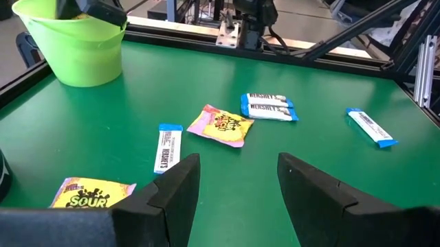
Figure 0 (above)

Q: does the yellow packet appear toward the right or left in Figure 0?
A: Left
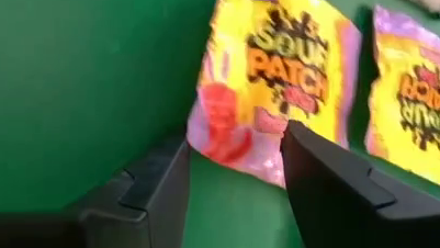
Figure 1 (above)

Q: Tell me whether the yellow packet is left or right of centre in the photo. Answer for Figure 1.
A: Right
